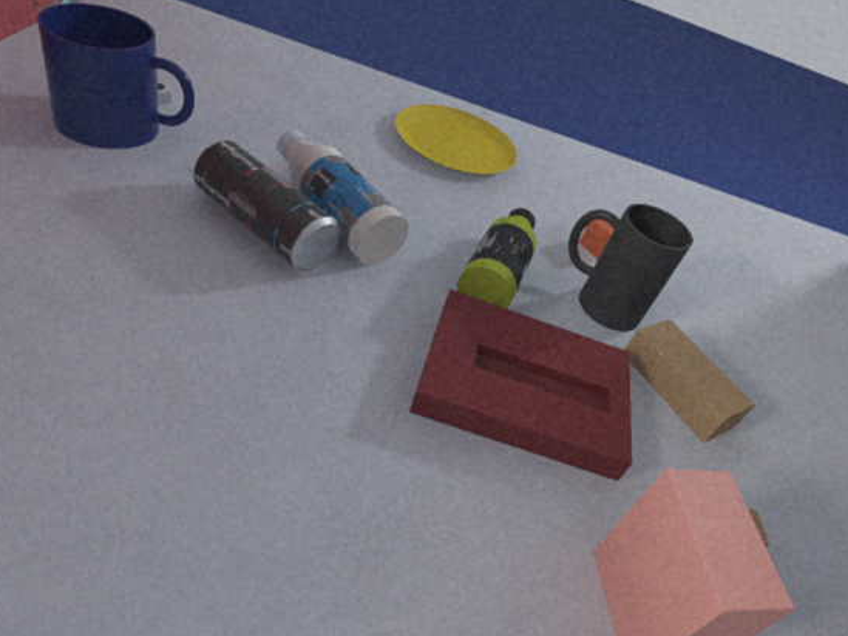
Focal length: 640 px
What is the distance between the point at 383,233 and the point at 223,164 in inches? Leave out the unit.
6
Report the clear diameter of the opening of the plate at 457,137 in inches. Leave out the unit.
6
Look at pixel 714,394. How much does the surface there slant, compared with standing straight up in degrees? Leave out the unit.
89
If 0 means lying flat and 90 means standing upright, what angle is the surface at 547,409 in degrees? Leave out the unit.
0
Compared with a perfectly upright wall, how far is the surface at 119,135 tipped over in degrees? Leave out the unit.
0
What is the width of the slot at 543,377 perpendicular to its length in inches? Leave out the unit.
1
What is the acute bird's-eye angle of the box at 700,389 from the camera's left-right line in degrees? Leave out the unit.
60
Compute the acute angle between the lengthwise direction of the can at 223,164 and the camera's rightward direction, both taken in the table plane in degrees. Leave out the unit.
41
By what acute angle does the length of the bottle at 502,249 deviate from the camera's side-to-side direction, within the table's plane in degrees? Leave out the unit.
69
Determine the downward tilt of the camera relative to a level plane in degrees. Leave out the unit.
42
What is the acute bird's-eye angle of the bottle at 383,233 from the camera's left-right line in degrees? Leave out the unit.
52
